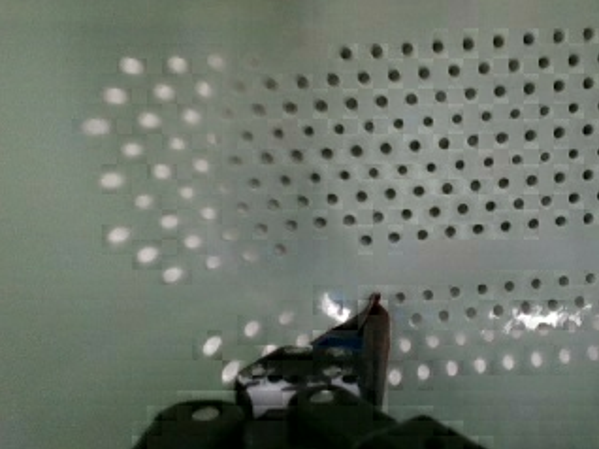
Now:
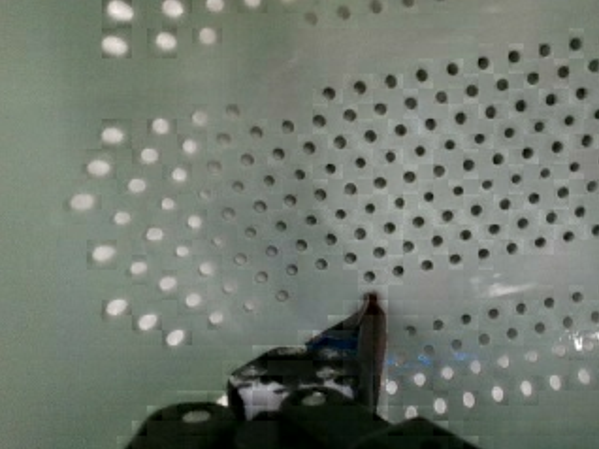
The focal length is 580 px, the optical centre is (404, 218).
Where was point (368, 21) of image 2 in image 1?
out of view
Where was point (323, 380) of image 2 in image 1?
on the gripper
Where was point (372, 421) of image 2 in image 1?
on the gripper
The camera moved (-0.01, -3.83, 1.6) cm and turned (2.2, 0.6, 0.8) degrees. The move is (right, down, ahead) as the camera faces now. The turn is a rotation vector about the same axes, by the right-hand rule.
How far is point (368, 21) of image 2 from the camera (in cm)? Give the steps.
Match in image 1: out of view, so can't triangulate
Estimated depth ≈ 17.1 cm
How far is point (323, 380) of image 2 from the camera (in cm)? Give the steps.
Match in image 1: it moves with the camera, so can't triangulate
Estimated depth ≈ 11.1 cm
